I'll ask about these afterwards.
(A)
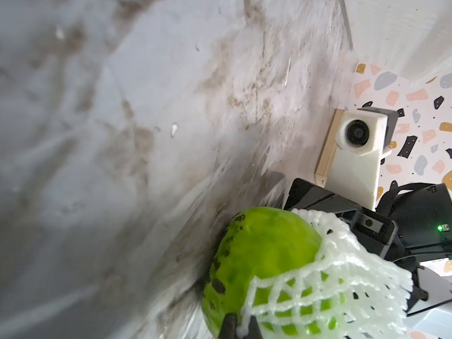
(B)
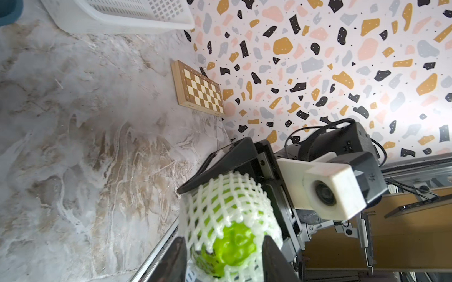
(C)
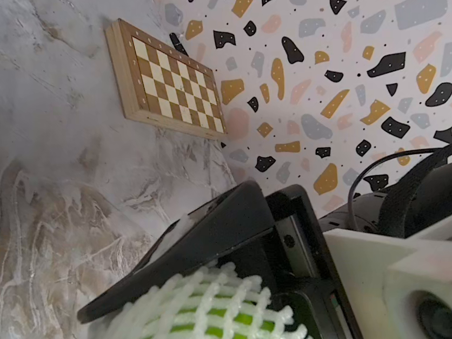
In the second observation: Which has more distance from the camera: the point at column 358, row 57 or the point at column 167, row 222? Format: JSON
{"value": "point at column 358, row 57"}

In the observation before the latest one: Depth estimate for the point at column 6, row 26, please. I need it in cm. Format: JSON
{"value_cm": 25.1}

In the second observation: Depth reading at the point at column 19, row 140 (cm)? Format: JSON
{"value_cm": 23.3}

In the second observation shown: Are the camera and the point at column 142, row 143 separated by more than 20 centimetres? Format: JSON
{"value": true}

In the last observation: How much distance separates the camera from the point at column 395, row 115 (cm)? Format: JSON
{"value_cm": 66.6}

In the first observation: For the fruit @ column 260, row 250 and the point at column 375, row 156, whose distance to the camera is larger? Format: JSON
{"value": "point at column 375, row 156"}

